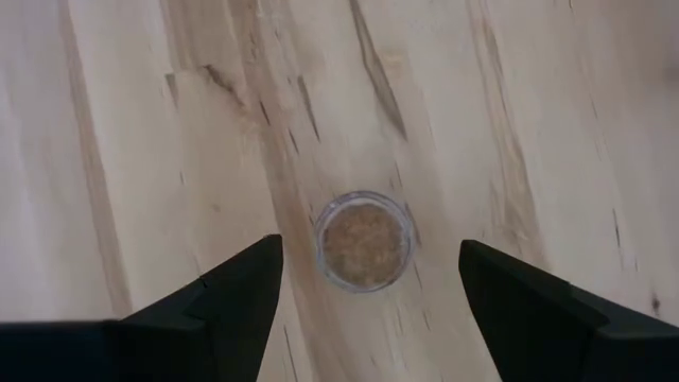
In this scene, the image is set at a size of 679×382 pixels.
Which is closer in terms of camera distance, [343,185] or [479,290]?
[479,290]

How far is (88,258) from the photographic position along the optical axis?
0.619 ft

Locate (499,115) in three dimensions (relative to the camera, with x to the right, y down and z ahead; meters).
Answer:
(0.084, -0.042, 0.182)

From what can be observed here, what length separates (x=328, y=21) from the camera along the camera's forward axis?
185 mm

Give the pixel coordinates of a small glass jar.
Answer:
(363, 241)

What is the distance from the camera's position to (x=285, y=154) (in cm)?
18.6

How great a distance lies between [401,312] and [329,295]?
0.130 ft

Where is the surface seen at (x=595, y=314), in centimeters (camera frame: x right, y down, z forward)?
(4.6, 2.2, 6.2)

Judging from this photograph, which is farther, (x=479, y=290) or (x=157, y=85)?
(x=157, y=85)

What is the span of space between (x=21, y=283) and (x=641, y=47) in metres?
0.36

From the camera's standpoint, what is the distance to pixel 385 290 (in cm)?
18.4

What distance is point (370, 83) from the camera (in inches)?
7.26

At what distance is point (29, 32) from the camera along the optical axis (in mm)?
191

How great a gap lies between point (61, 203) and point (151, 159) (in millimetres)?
57

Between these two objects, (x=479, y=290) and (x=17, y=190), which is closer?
(x=479, y=290)

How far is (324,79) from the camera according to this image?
0.18 metres

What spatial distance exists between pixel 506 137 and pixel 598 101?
0.05 metres

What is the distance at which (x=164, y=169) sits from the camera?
0.19 metres
